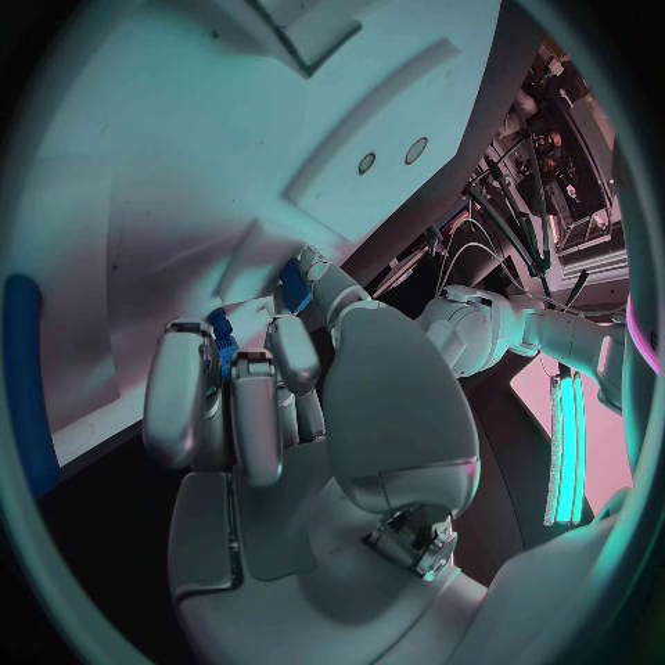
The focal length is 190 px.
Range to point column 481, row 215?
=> 102.2cm
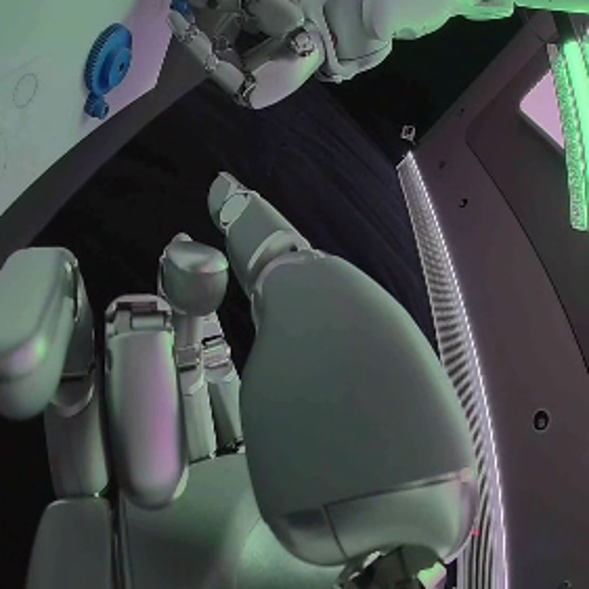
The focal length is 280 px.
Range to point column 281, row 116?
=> 149.8cm
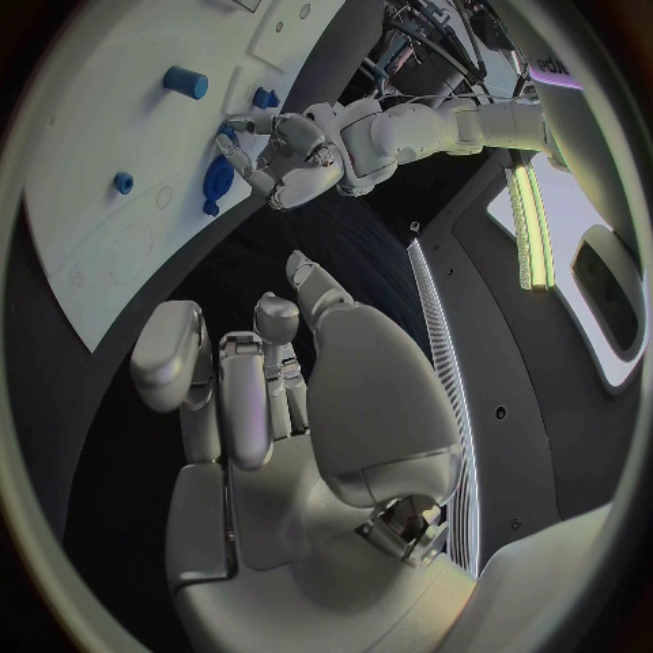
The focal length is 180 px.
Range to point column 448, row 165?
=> 190.5cm
